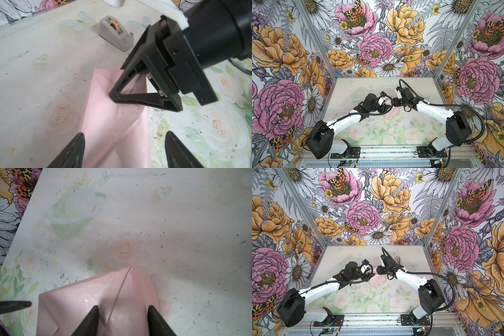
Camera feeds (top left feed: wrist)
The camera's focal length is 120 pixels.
Operator: how far forward along the approach axis is the small grey tape dispenser seen at (116, 33) relative to the finger tips
A rough figure will do.
Robot: 0.32 m more.
Operator: how much do we shift the wrist sideways to center the fingers on the paper seen at (116, 116)
A rough figure will do.
Robot: Maybe 0.01 m to the left.
Operator: With a tolerance of 0.018 m, is the gripper pointed at the small grey tape dispenser seen at (116, 33)?
Robot: no
Operator: how far in front of the tool tip is the paper seen at (116, 116), along the approach
A rough figure will do.
Robot: That'd be 0.04 m.
